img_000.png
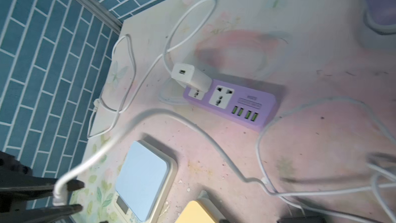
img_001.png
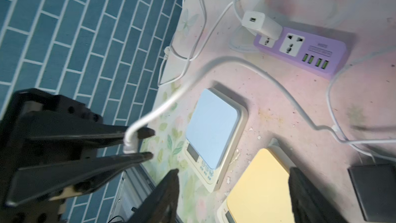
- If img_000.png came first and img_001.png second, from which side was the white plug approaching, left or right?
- Left.
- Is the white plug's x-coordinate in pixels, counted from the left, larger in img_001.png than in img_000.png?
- Yes.
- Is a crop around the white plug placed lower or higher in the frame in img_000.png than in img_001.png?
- Lower.
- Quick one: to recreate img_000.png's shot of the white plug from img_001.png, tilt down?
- No.
